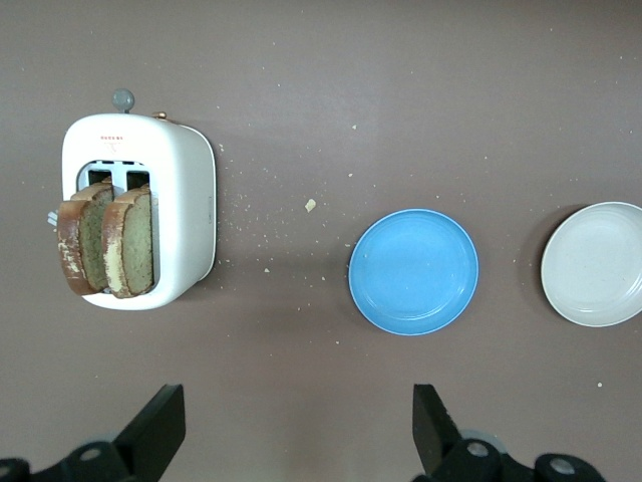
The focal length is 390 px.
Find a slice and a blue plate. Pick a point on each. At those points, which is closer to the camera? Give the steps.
Slice: at (127, 256), depth: about 37.9 cm
Blue plate: at (413, 273), depth: about 60.9 cm
Depths: 37.9 < 60.9
Closer to the camera: slice
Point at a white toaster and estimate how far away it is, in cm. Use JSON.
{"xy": [136, 150], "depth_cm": 41.7}
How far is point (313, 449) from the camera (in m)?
0.668
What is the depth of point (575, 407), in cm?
66.2
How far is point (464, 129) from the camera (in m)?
0.576
